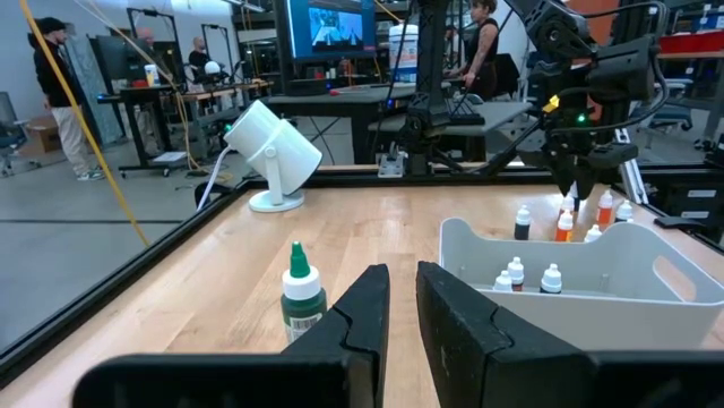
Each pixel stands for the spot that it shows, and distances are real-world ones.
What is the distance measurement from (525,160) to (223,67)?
11.005 ft

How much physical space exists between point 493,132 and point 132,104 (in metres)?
3.141

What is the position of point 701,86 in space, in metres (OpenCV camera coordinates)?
(2.577, -0.924, 2.775)

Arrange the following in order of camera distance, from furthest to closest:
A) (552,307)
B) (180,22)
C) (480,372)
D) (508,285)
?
(180,22)
(508,285)
(552,307)
(480,372)

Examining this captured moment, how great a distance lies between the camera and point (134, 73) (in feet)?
10.024

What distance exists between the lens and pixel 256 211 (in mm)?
596

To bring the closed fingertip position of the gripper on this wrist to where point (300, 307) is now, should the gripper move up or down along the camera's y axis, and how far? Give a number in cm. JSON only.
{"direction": "down", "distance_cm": 5.2}

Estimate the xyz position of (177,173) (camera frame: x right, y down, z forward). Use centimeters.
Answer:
(-169.6, -30.3, 328.6)

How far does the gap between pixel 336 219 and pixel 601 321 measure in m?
0.368

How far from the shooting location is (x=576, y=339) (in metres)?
0.276

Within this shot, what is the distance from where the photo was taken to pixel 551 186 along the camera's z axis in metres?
0.656

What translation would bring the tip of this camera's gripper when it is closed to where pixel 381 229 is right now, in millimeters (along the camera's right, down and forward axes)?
(13, 12, 408)

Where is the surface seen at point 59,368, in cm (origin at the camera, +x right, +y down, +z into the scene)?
(-25.2, 13.3, 29.9)

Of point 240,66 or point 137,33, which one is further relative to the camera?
point 240,66

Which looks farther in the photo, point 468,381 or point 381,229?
point 381,229

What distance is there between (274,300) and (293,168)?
26.0cm

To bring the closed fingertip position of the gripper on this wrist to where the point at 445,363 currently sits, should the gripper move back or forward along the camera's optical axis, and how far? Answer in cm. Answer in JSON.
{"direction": "back", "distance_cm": 3.1}

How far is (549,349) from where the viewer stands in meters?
0.058

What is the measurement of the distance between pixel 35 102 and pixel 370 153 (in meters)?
4.323

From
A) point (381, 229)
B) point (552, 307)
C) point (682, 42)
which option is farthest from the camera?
point (682, 42)

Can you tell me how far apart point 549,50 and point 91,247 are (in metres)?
2.543

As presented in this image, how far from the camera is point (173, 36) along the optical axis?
10.375 feet

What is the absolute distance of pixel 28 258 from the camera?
2046 millimetres

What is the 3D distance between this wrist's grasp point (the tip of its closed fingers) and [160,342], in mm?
304

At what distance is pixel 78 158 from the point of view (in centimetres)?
311.9

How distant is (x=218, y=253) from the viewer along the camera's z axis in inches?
18.54

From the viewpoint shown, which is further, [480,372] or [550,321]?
[550,321]
